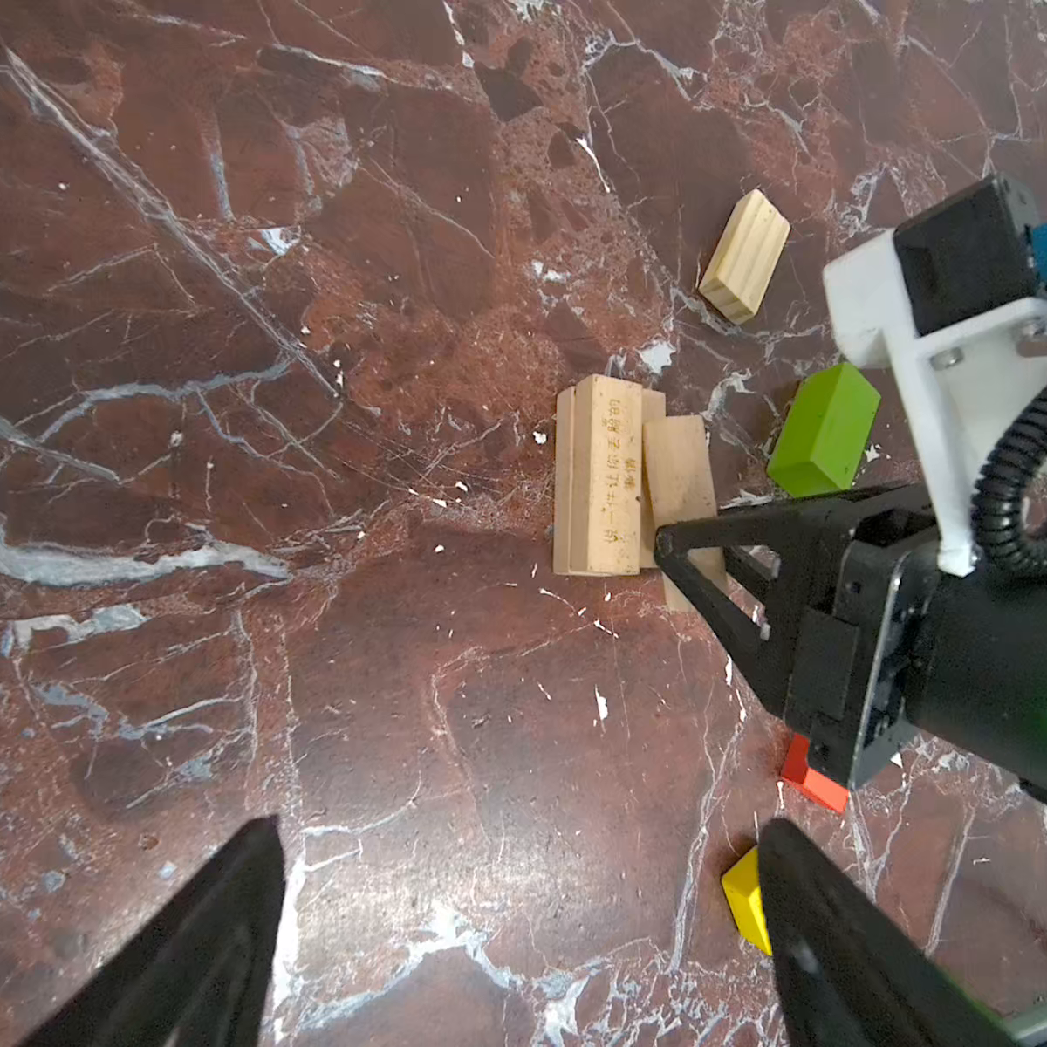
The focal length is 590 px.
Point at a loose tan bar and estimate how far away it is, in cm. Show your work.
Position in the image: (742, 256)
Edge pixels: (720, 314), (771, 203)
Span in pixels = sqrt((771 - 720)^2 + (314 - 203)^2) = 122 px
Real span ≈ 6.5 cm
Depth = focal length * real span / span in pixels = 590 * 6.5 / 122 = 31.4 cm
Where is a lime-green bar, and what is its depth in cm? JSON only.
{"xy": [824, 430], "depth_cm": 29.3}
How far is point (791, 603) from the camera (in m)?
0.182
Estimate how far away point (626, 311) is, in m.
0.285
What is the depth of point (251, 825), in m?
0.091
